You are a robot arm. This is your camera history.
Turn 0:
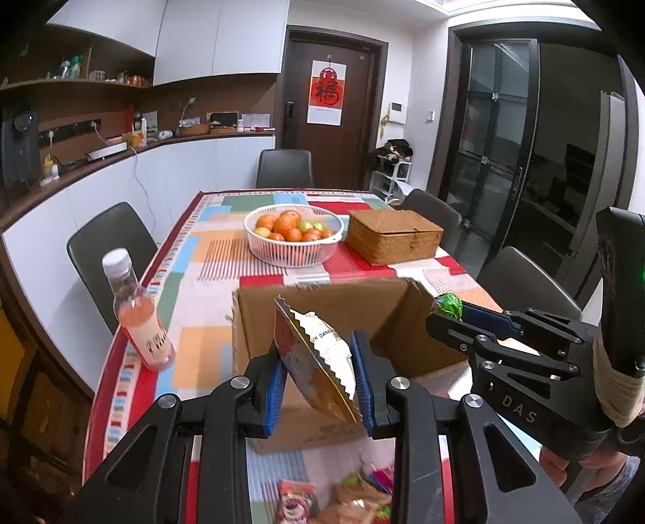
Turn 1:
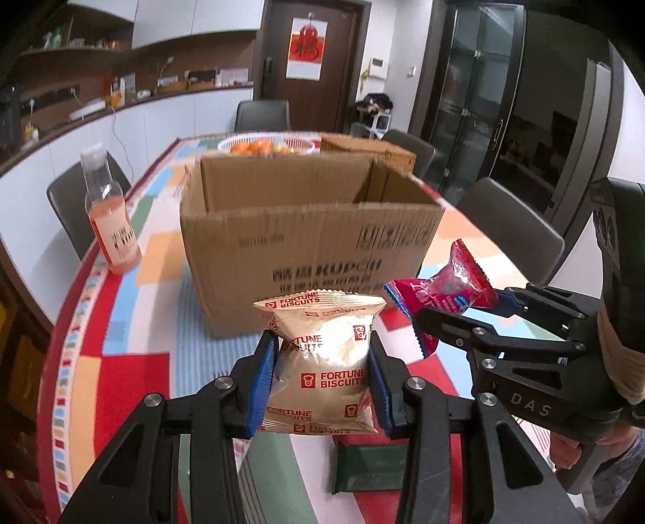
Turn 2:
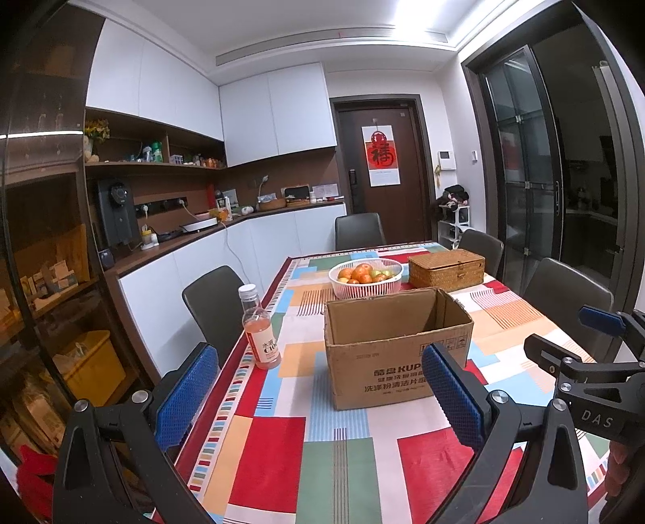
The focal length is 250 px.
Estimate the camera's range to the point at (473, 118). 1537 millimeters
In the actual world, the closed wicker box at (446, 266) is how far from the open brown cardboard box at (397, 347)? 490 millimeters
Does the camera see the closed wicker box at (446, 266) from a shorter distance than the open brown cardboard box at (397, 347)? no
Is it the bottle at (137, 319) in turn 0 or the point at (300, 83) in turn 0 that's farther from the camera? the point at (300, 83) in turn 0
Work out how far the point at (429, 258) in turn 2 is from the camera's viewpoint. 797 millimeters
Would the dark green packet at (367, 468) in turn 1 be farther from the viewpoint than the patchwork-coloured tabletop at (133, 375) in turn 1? no
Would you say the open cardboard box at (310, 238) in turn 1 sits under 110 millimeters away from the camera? no
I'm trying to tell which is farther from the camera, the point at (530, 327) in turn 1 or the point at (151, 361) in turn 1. the point at (530, 327) in turn 1
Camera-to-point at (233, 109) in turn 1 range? 1514 millimeters
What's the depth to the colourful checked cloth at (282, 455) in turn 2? 309 millimeters
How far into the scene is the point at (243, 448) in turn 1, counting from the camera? 165 millimeters
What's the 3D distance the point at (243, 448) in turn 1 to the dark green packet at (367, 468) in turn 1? 107 millimeters
